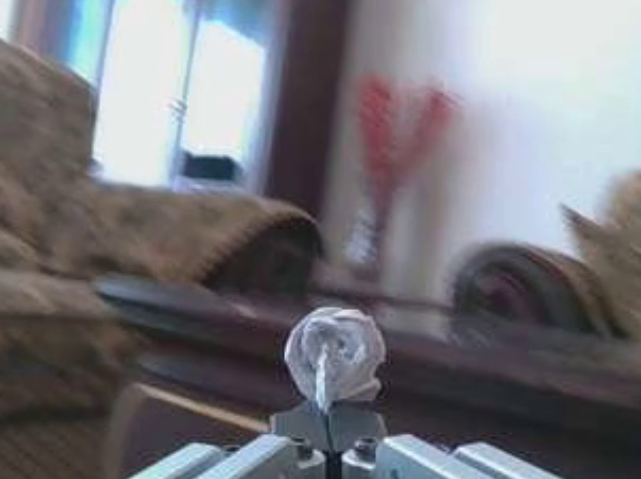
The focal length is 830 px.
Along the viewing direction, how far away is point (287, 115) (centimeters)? about 301.2cm
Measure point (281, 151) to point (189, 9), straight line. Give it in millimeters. about 725mm
